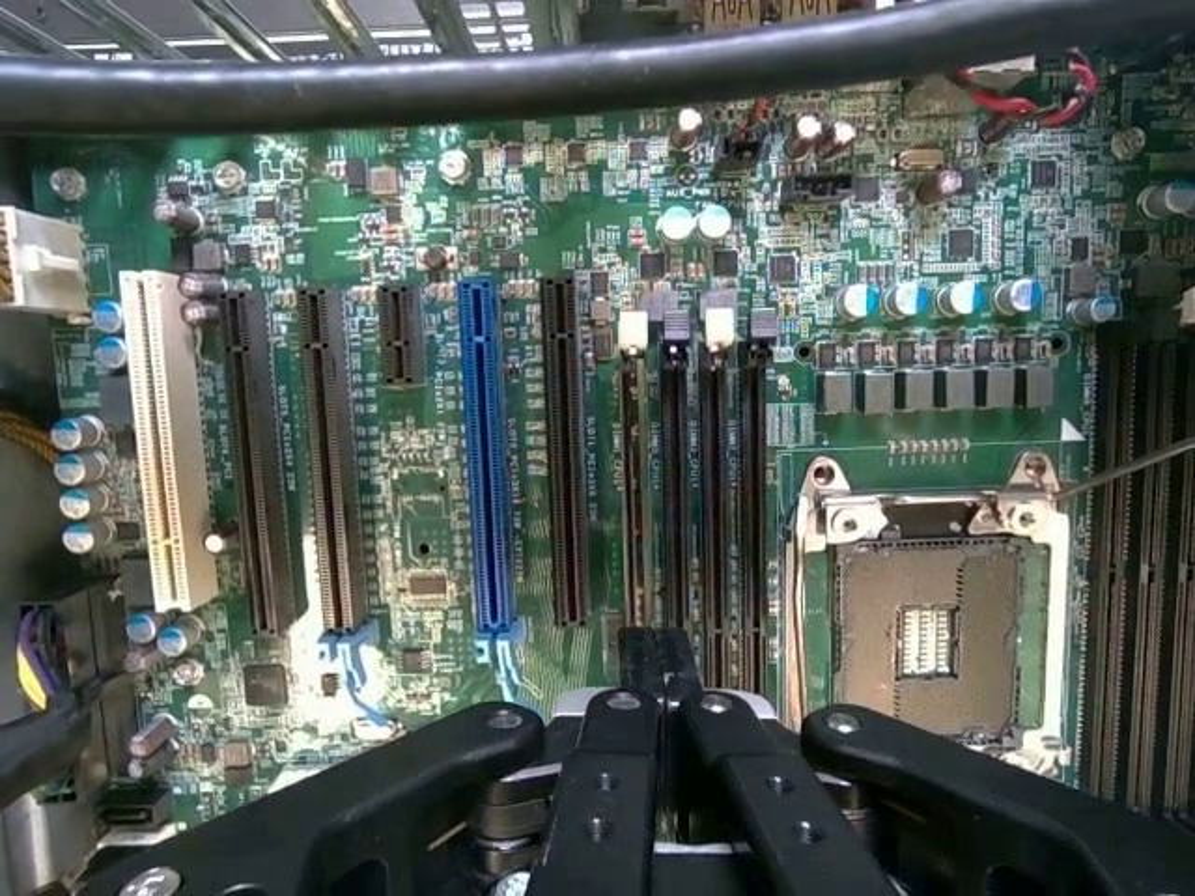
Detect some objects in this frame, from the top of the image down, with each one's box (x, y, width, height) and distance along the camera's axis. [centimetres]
1. red and black wire: [949, 49, 149, 80], 18.4 cm
2. green motherboard: [35, 69, 1147, 756], 18.6 cm

